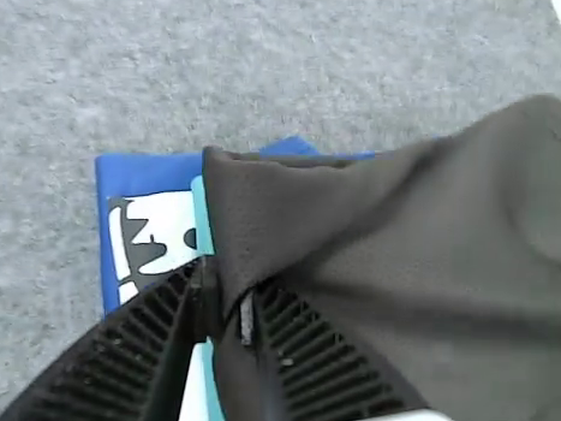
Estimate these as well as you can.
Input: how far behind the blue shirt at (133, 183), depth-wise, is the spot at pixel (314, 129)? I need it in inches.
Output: approx. 3.1 inches
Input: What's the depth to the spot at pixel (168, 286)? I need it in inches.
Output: approx. 4.6 inches
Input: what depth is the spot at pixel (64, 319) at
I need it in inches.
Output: approx. 9.6 inches
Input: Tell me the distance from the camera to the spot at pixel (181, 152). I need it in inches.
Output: approx. 11.9 inches
